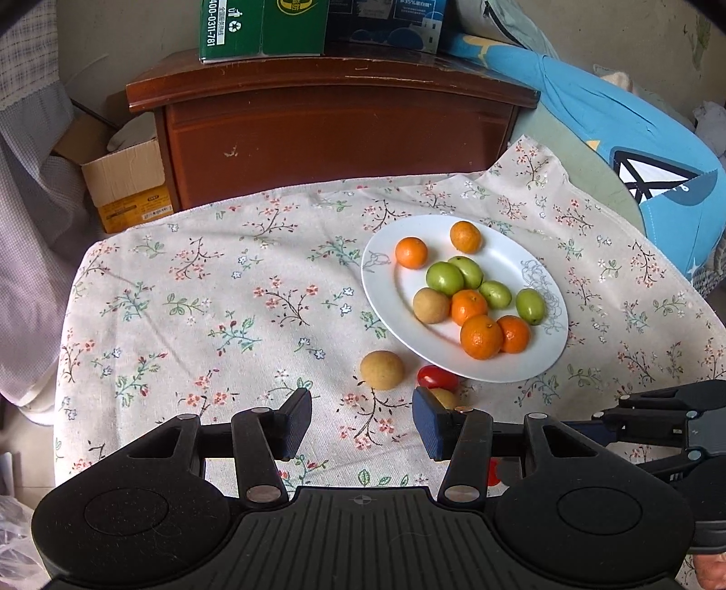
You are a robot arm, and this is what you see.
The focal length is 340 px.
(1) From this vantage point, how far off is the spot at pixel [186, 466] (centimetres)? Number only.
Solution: 6.5
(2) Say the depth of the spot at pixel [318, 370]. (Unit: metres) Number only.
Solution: 0.235
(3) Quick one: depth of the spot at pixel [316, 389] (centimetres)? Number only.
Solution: 22.6
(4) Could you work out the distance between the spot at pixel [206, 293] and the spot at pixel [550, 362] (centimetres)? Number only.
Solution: 29.6
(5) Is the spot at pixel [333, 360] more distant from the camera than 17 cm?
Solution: Yep.
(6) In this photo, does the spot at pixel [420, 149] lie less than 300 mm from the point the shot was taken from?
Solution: Nope.
